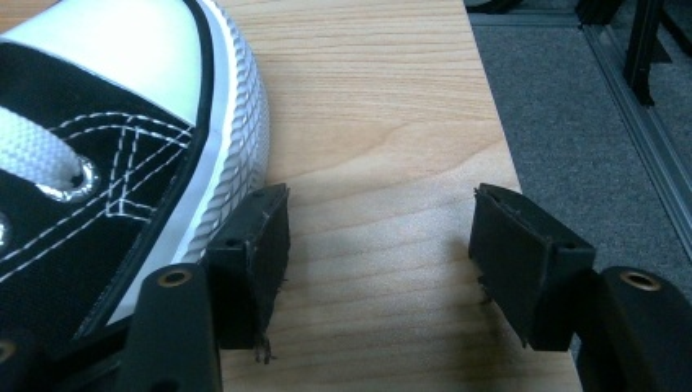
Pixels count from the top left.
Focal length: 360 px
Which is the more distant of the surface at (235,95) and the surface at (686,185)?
The surface at (686,185)

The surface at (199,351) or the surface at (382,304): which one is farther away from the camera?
The surface at (382,304)

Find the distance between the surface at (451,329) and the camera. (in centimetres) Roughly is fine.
Approximately 10 centimetres

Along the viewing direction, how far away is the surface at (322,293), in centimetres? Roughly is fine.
Approximately 10 centimetres

